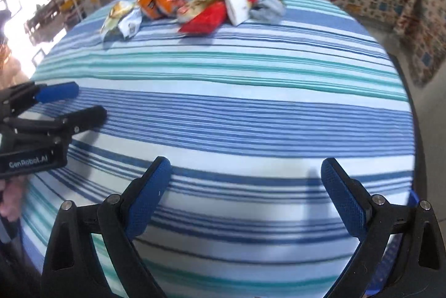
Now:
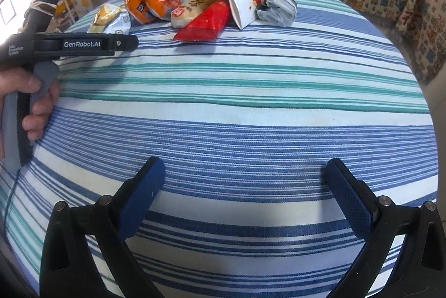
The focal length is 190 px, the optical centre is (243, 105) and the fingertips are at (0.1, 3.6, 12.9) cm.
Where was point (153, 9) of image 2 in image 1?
[162, 7]
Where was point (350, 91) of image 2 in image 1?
[327, 77]
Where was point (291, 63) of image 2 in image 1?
[276, 53]
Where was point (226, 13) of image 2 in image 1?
[223, 12]
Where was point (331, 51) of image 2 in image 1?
[314, 45]
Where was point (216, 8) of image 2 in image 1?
[215, 8]
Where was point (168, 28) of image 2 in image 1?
[174, 23]
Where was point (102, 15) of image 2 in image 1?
[117, 10]
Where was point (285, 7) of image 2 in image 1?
[274, 7]
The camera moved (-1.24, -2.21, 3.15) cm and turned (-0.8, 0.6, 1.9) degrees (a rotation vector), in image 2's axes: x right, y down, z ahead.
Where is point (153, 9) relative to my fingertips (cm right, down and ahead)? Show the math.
In image 1: (162, 7)
Lens distortion: too large to triangulate
Depth by eye ≈ 18.8 cm
Right of the camera ≈ -10.9 cm
Down from the camera ≈ -11.5 cm
From the fingertips = (right, down, depth) − fingertips = (-10.9, -11.5, 18.8) − (0.1, 3.6, 12.9) = (-11.0, -15.1, 5.9) cm
Would the fingertips close on that exact spot? no
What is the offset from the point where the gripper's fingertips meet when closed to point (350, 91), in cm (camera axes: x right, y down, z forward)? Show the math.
In image 1: (327, 77)
Lens distortion: too large to triangulate
Depth by eye ≈ 15.0 cm
Right of the camera ≈ 9.5 cm
Down from the camera ≈ -1.2 cm
From the fingertips = (right, down, depth) − fingertips = (9.5, -1.2, 15.0) − (0.1, 3.6, 12.9) = (9.4, -4.8, 2.1) cm
Would the fingertips close on that exact spot? no
